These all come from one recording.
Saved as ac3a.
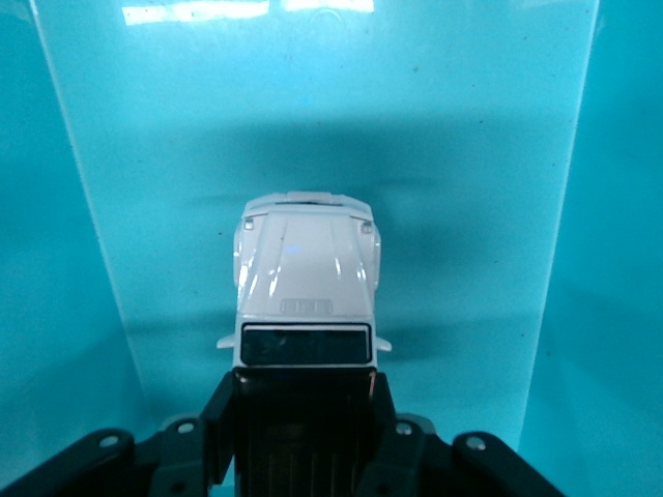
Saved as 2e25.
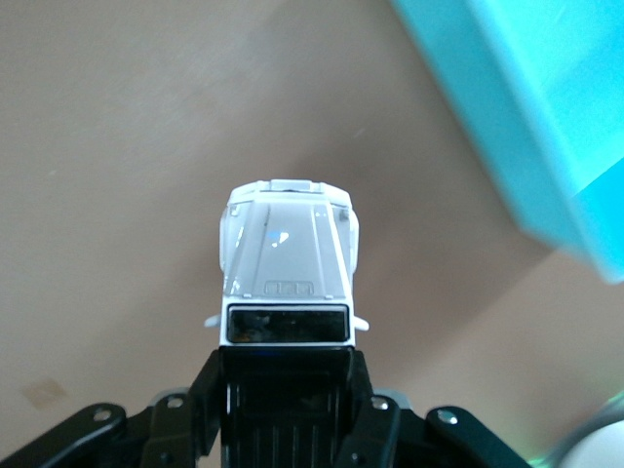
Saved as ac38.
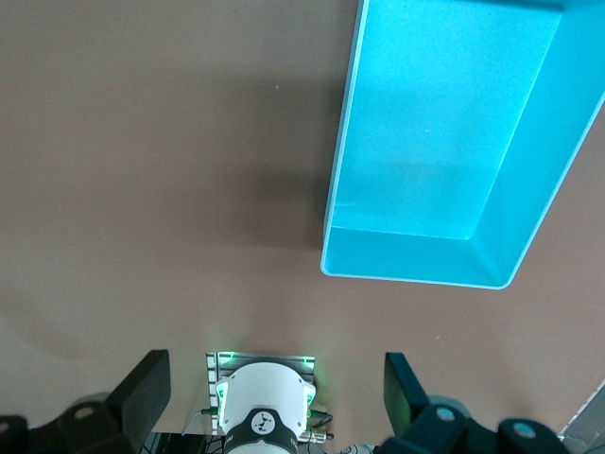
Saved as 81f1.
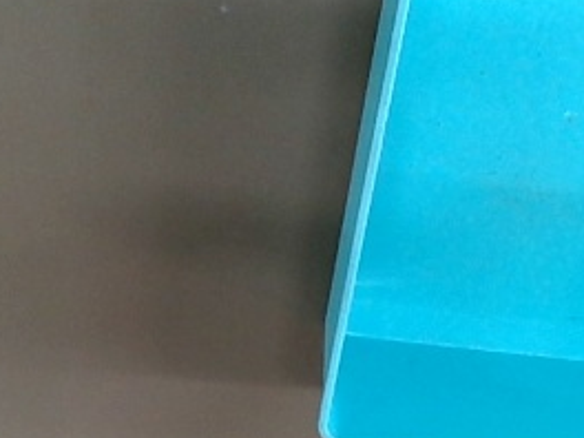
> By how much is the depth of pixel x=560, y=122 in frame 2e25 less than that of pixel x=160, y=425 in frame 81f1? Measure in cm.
20.7 cm
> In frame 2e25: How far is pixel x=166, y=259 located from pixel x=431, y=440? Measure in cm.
26.1 cm
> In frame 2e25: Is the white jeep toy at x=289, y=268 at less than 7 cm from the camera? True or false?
false
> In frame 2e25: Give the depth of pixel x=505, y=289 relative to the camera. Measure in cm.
38.3 cm
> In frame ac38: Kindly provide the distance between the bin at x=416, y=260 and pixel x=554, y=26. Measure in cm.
30.4 cm
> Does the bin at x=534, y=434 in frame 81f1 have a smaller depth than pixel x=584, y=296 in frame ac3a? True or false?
false
